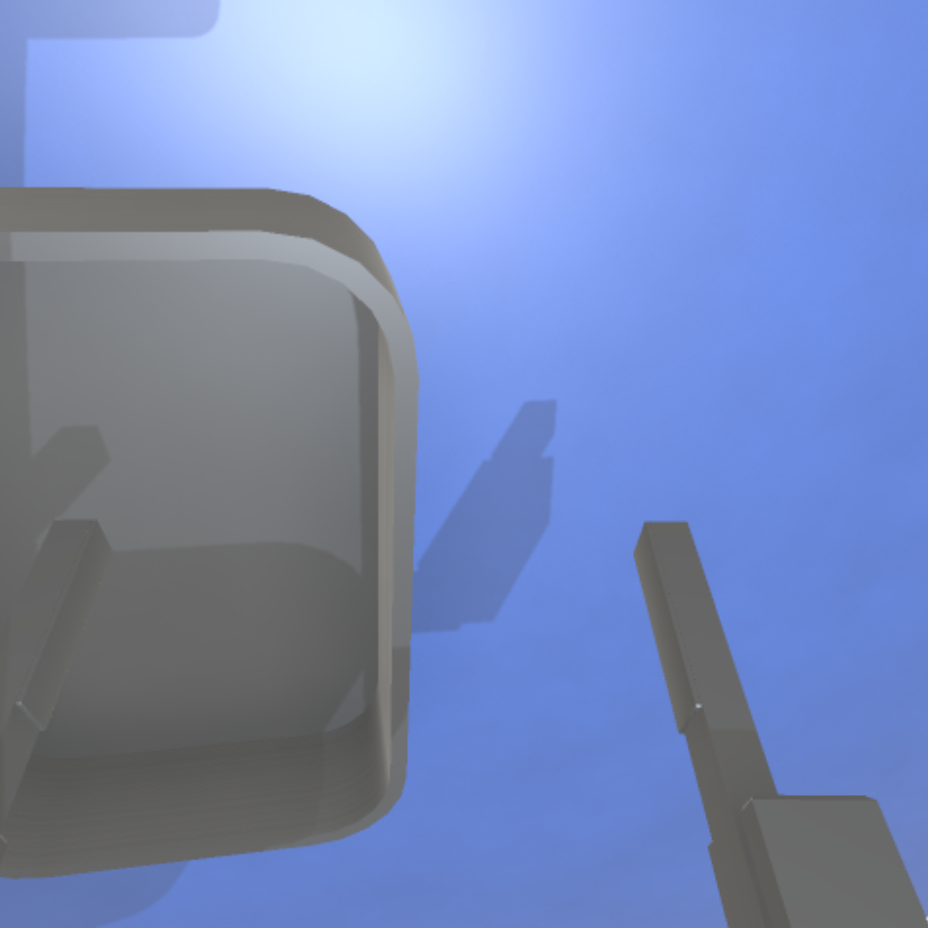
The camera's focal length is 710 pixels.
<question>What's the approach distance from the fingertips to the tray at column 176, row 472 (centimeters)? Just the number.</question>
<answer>4.6</answer>
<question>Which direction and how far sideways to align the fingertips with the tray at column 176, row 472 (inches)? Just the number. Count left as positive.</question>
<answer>2.3</answer>
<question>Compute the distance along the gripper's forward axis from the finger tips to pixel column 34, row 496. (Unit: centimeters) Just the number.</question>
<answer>3.9</answer>
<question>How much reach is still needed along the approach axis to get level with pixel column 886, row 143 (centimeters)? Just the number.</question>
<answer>9.6</answer>
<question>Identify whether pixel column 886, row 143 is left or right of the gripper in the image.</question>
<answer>right</answer>
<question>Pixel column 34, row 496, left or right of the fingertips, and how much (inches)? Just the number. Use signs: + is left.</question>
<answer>3.8</answer>
